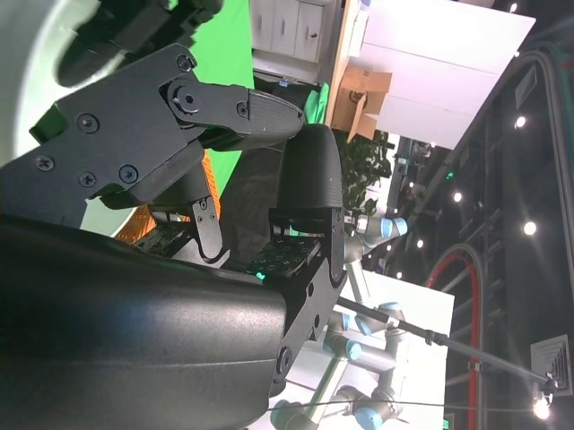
Query: What's the depth of the spot at pixel (245, 154) in this frame? Measure in m.
Result: ~1.18 m
Query: What's the camera's distance to the spot at pixel (442, 138)? Measure in m.
Result: ~2.85 m
Query: The spot at pixel (534, 202): how much farther than the spot at pixel (545, 412)? Measure in m.
Result: ~0.86 m
Query: Say the depth of the spot at pixel (531, 180). Measure in m.
Result: ~3.77 m
Query: What's the spatial distance between the spot at pixel (545, 412) and the spot at pixel (531, 180)? Measure in m.
Result: ~2.28 m
